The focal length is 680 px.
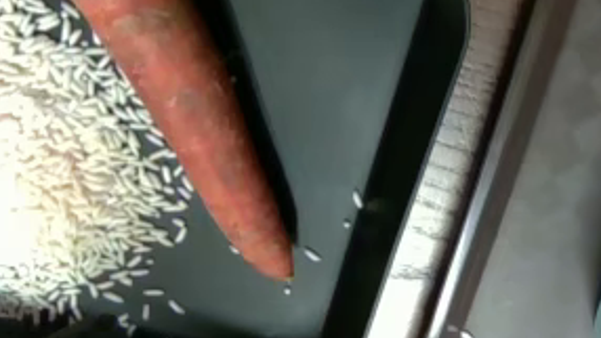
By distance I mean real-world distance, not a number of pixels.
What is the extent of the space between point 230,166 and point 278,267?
1.55 inches

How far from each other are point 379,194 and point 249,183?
0.138 ft

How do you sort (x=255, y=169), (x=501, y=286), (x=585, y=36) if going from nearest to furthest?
(x=585, y=36) < (x=255, y=169) < (x=501, y=286)

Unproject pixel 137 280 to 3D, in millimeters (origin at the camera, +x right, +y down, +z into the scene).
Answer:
(-53, 37, 253)

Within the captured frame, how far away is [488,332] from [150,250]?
120 millimetres

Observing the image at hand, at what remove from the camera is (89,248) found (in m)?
0.249

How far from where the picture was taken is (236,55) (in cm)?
21.0

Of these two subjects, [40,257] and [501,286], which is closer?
[501,286]

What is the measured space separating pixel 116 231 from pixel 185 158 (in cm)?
5.2

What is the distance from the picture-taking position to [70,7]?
0.690 feet

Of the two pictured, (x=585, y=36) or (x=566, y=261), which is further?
(x=566, y=261)

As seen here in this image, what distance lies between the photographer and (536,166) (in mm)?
209

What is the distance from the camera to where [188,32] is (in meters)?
0.189

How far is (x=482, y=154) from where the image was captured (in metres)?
0.212

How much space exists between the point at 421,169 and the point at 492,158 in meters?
0.033

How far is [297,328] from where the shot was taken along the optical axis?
0.254m

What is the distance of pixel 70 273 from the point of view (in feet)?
0.838

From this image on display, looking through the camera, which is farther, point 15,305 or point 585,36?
point 15,305

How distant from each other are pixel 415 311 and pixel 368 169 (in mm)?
59

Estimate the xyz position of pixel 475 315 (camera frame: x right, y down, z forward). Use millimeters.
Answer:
(62, 52, 239)

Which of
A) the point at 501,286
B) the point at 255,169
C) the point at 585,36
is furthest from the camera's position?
the point at 501,286

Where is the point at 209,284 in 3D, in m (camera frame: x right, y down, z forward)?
(-0.029, 0.039, 0.250)

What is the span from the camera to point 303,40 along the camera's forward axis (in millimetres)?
204
